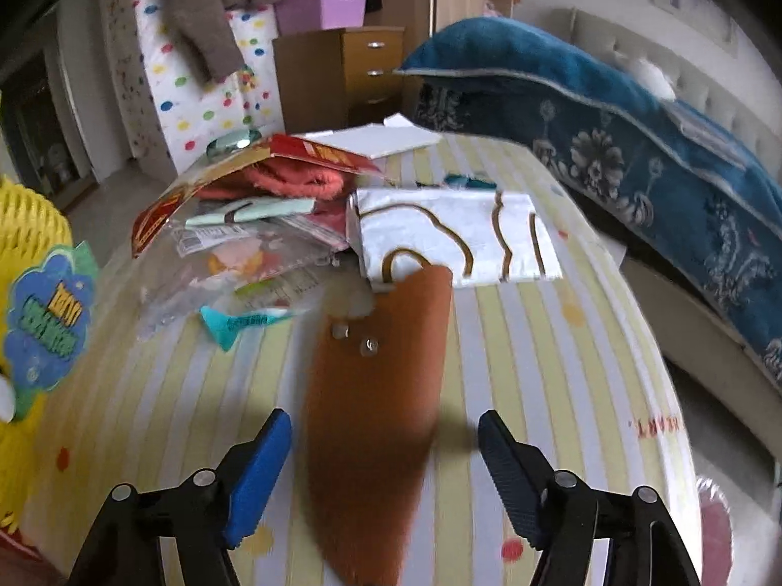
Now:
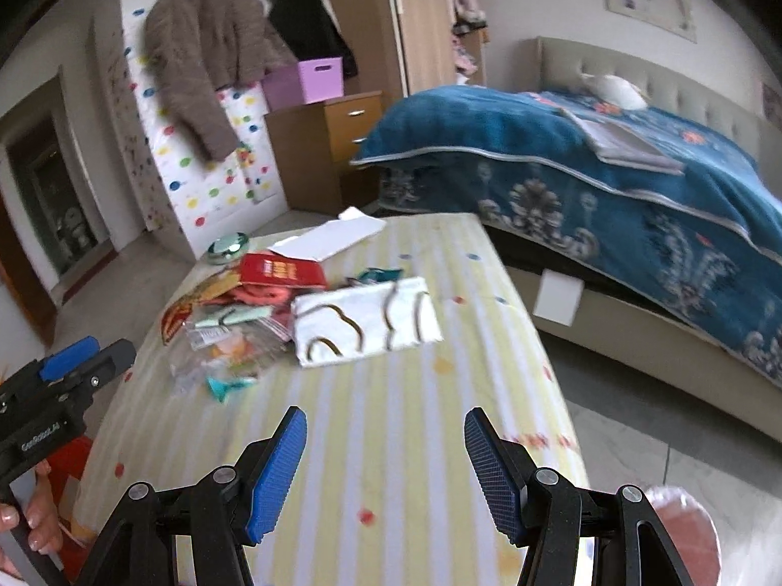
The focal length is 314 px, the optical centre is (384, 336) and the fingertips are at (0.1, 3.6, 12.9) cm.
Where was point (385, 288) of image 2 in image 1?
[486, 197]
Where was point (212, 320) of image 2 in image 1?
[214, 216]
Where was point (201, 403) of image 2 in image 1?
[190, 349]
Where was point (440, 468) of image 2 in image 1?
[597, 445]
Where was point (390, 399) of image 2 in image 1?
[520, 355]
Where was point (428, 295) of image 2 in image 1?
[538, 219]
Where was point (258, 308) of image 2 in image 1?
[293, 201]
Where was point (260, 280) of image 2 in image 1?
[303, 154]
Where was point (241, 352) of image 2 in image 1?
[257, 268]
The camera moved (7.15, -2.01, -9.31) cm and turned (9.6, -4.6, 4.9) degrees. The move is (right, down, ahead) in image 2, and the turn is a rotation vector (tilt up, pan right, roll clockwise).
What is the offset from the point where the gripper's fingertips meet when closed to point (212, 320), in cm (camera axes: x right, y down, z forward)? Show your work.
In image 1: (214, 216)
Lens distortion: too large to triangulate
Estimated depth: about 26.1 cm
Right of the camera: about -16.1 cm
Down from the camera: about -1.5 cm
From the fingertips = (right, down, depth) - fingertips = (-16.1, -1.5, 26.1) - (0.1, 3.6, 12.9) = (-16.2, -5.1, 13.2) cm
Would closing now pinch that exact spot? no
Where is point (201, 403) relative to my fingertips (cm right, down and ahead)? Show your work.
In image 1: (190, 349)
Lens distortion: too large to triangulate
Estimated depth: about 23.6 cm
Right of the camera: about -15.9 cm
Down from the camera: about 5.9 cm
From the fingertips = (right, down, depth) - fingertips = (-15.9, 5.9, 23.6) - (0.1, 3.6, 12.9) = (-16.0, 2.3, 10.7) cm
Would closing now pinch that exact spot? no
